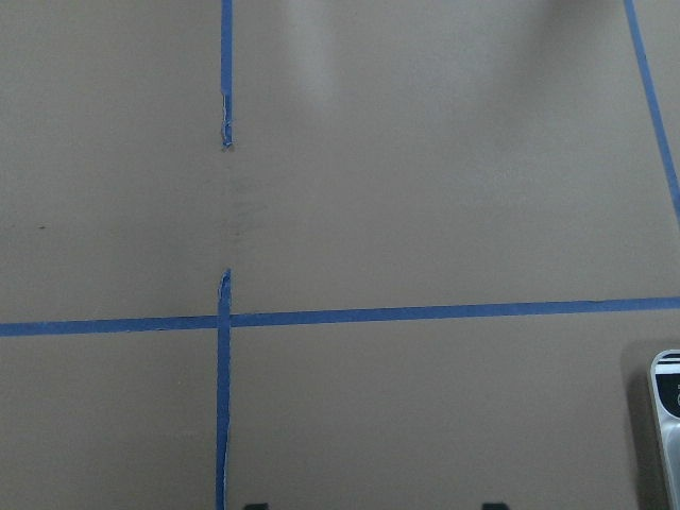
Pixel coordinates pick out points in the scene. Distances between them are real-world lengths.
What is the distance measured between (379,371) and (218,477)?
0.142 m

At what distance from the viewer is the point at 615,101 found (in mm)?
463

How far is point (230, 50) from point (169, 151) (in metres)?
0.111

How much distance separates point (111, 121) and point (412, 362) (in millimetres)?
324

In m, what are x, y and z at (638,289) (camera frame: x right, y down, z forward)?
(0.252, 0.027, 0.417)

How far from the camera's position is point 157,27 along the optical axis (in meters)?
0.450

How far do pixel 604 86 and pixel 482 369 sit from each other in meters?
0.295

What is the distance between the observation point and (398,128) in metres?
0.441

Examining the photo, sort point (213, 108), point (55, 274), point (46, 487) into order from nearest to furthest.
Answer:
point (46, 487)
point (55, 274)
point (213, 108)

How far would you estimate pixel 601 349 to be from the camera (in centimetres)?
40.2

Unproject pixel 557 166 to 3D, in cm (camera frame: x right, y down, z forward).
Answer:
(19.4, -8.2, 44.2)

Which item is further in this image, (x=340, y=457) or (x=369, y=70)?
(x=369, y=70)

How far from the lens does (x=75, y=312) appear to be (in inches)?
15.01

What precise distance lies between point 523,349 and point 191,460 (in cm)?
26.9

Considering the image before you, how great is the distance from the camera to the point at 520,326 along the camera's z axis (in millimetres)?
403

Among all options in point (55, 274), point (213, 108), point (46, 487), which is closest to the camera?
point (46, 487)

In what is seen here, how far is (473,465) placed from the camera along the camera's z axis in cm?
37.3

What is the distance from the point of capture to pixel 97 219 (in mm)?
401

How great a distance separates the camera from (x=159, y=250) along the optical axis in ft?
1.307

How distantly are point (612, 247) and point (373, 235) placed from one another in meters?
0.207

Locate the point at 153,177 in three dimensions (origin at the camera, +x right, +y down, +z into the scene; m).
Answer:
(-0.156, -0.067, 0.413)

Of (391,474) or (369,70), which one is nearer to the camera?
(391,474)
